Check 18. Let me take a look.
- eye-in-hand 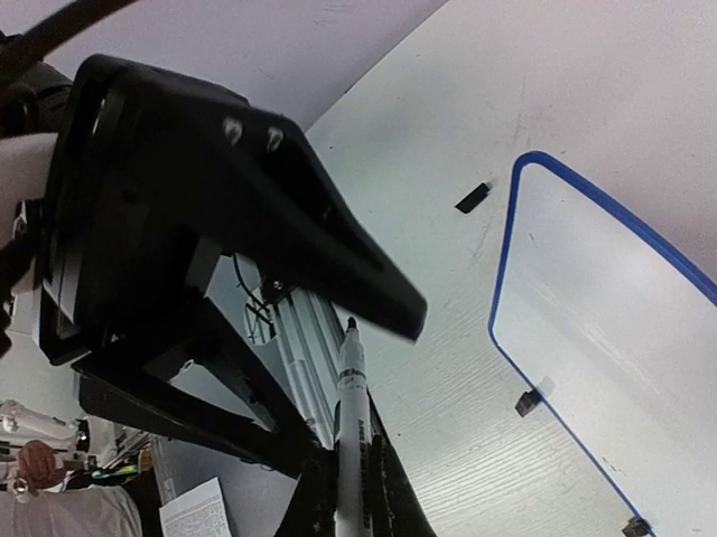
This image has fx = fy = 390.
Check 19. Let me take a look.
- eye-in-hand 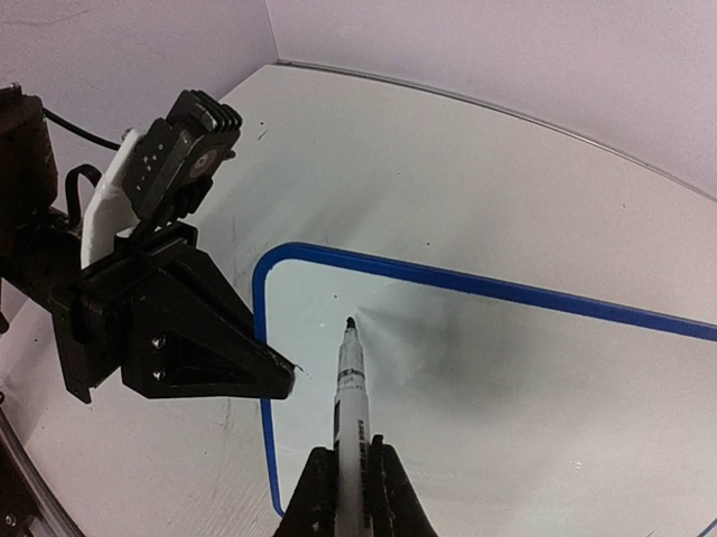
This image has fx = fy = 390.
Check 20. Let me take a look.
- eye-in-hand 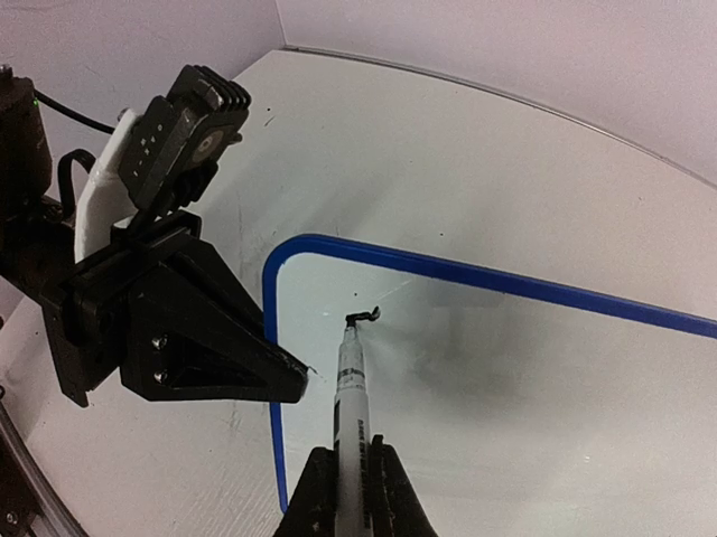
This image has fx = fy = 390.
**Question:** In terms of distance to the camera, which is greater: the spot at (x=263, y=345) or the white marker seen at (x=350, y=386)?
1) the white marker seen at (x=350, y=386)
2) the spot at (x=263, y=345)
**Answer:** 2)

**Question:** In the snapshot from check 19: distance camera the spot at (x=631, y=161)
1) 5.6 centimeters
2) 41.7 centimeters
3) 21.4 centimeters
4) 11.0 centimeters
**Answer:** 2)

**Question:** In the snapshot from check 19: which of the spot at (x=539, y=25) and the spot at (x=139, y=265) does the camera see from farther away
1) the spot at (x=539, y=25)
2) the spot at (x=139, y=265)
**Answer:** 1)

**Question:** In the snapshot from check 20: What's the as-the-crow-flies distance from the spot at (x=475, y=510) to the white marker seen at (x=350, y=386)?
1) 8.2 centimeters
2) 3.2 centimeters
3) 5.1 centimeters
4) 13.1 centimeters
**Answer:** 4)

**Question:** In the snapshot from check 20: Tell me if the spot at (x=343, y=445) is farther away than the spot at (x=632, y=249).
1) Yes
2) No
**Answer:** 2)

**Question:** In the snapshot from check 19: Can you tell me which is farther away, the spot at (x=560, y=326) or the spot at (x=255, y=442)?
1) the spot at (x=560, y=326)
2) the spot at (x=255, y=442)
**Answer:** 2)

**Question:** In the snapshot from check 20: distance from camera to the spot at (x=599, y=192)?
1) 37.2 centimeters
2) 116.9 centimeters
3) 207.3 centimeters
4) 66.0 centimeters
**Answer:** 1)

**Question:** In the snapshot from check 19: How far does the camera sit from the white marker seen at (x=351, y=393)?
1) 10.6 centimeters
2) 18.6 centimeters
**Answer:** 1)

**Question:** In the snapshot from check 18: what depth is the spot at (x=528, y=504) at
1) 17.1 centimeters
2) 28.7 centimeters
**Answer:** 2)

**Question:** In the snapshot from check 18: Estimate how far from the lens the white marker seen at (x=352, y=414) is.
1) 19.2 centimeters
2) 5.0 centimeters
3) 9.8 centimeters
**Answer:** 3)

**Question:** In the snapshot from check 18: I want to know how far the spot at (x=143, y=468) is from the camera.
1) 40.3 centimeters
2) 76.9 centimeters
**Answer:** 2)

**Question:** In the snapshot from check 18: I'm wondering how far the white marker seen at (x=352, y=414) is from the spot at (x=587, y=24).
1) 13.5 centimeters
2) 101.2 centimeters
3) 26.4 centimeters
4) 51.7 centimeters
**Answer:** 4)

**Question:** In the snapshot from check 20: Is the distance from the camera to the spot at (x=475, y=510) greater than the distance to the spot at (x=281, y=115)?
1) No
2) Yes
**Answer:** 1)

